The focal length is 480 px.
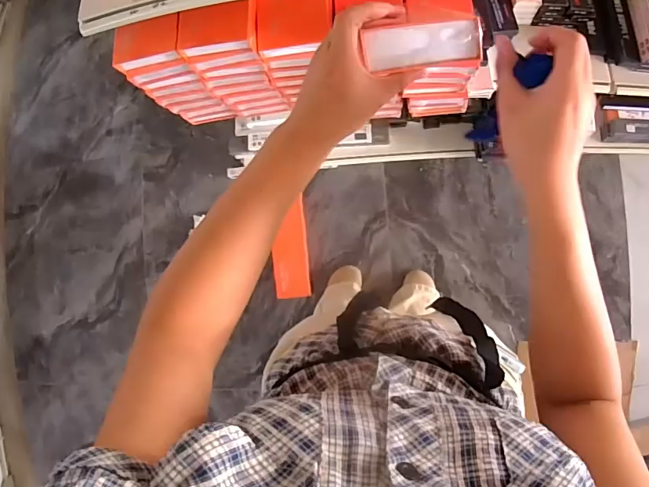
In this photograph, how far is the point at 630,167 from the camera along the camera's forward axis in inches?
54.74

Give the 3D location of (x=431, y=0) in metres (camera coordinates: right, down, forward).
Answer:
(0.154, -0.371, 0.651)

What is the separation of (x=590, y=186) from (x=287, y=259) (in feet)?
3.488

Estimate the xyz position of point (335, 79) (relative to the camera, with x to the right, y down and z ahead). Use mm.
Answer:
(7, -130, 366)

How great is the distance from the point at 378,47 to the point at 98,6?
414 millimetres

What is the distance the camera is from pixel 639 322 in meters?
1.410

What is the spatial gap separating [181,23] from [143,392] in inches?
19.78

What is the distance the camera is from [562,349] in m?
0.346

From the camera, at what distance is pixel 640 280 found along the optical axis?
140.0 cm

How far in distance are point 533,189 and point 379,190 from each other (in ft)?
3.741

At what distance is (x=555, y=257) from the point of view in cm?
33.0

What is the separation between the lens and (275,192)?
15.66 inches

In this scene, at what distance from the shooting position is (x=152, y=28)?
0.607 meters

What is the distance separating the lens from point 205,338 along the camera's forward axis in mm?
368

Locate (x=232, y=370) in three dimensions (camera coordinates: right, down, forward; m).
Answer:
(-0.298, 0.399, 1.469)

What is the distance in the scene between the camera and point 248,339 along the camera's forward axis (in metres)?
1.463
